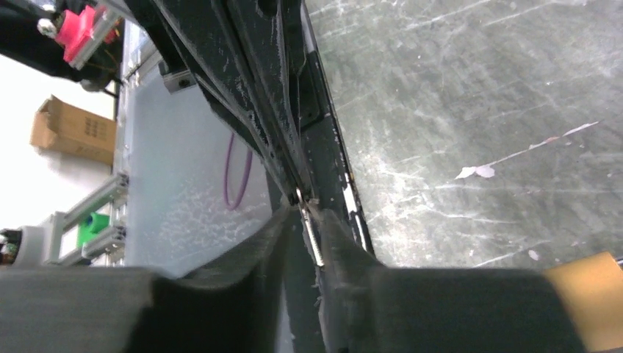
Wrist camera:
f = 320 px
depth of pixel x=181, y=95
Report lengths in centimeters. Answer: Somewhere near 65.4 cm.
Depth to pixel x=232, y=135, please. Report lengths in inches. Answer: It's roughly 20.4 in from the lens.
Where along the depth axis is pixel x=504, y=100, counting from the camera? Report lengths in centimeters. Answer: Looks like 29.9 cm.
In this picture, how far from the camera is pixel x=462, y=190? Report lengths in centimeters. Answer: Approximately 30.0 cm.
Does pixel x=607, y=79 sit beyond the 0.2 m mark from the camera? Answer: yes
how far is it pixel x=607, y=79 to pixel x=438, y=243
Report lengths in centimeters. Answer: It comes to 19.3 cm.
